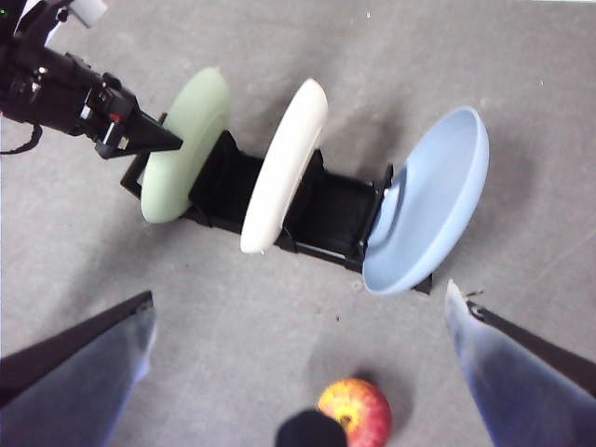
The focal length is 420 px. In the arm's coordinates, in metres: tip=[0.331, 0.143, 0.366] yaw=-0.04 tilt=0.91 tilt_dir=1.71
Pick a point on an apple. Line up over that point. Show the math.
Apple: at (356, 410)
Going straight down, the gripper lands at: (370, 405)
Gap right in the picture ≈ -0.012 m
Gap up in the picture ≈ -0.004 m
Picture right, in the arm's axes = (cos(yaw), sin(yaw)) = (cos(-0.04), sin(-0.04)) = (0.999, -0.040)
Picture up, in the arm's axes = (-sin(yaw), cos(yaw)) = (0.040, 0.999)
Move = gap right * picture right + gap up * picture up = -0.012 * (0.999, -0.040) + (-0.004) * (0.040, 0.999) = (-0.012, -0.004) m
Goal = tip + move = (0.331, 0.143) + (-0.012, -0.004) = (0.319, 0.139) m
Length of the move = sqrt((-0.012)^2 + (-0.004)^2) = 0.013 m
Lined up before moving (within 0.02 m)? 0.013 < 0.02, so yes
